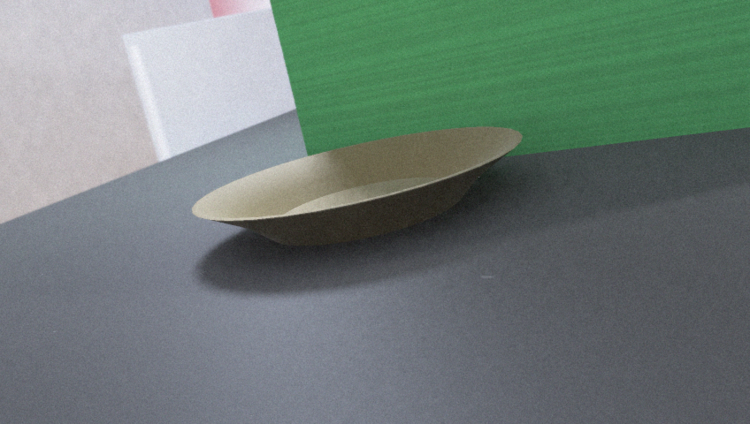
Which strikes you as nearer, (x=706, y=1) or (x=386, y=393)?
(x=386, y=393)

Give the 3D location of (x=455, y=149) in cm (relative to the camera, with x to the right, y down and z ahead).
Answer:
(4.0, -3.1, 34.3)

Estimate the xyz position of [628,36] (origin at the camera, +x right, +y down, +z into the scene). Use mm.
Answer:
(117, -81, 323)

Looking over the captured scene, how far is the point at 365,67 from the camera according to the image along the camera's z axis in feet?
1.273

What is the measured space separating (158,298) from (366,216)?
0.269ft

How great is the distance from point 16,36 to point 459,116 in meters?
3.525

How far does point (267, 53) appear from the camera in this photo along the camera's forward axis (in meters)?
1.817

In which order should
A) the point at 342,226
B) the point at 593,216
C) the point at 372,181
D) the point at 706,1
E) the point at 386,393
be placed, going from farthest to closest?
1. the point at 372,181
2. the point at 706,1
3. the point at 342,226
4. the point at 593,216
5. the point at 386,393

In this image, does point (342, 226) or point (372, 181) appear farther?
point (372, 181)

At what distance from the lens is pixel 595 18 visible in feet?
1.073

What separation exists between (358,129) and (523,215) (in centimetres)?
16.7

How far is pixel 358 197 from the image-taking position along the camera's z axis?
0.330m

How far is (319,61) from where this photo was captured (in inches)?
15.75

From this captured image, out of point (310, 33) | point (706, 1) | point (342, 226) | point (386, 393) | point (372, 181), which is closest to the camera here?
point (386, 393)

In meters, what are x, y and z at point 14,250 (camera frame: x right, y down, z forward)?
(-0.216, 0.023, 0.418)

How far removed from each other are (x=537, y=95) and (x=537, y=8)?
0.042 meters

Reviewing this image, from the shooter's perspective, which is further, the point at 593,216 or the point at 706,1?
the point at 706,1

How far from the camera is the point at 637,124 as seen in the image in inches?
13.13

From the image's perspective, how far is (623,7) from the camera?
320 millimetres

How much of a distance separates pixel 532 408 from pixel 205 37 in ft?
5.665

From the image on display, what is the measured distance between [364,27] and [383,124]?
0.176 ft

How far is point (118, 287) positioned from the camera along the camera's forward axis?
0.283 metres

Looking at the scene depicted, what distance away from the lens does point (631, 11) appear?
1.047 feet
